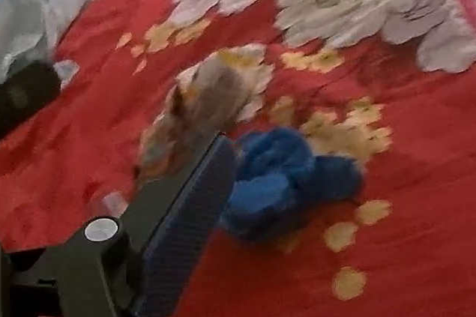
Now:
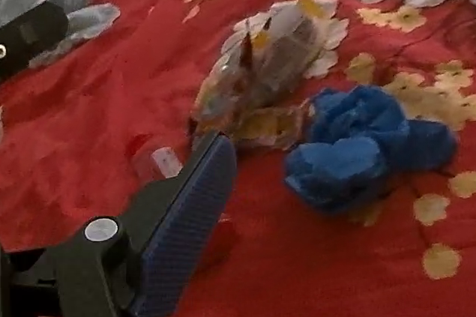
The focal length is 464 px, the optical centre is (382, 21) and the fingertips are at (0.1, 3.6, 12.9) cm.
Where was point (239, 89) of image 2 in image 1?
[173, 136]
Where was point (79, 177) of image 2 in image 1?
[46, 224]
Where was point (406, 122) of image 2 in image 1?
[313, 158]
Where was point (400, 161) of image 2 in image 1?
[308, 194]
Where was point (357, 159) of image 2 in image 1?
[268, 194]
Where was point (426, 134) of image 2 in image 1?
[333, 168]
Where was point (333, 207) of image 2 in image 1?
[253, 238]
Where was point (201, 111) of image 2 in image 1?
[143, 158]
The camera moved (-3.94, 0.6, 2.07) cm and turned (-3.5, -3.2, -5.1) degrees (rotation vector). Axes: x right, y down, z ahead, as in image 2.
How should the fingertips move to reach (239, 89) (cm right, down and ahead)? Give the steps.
Same point in image 1: (173, 136)
Lens distortion: too large to triangulate
Depth by eye ≈ 25.5 cm
Right of the camera ≈ -8.2 cm
Down from the camera ≈ 3.9 cm
From the fingertips = (right, down, depth) − fingertips = (-8.2, 3.9, 25.5) − (0.1, 3.6, 12.9) = (-8.3, 0.3, 12.6) cm
Would closing now pinch that exact spot? no
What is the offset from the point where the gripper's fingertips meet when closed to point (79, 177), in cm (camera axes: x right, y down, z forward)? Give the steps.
Same point in image 1: (46, 224)
Lens distortion: too large to triangulate
Depth by eye ≈ 26.6 cm
Right of the camera ≈ -21.7 cm
Down from the camera ≈ 11.2 cm
From the fingertips = (right, down, depth) − fingertips = (-21.7, 11.2, 26.6) − (0.1, 3.6, 12.9) = (-21.8, 7.6, 13.7) cm
Would closing now pinch that exact spot? no
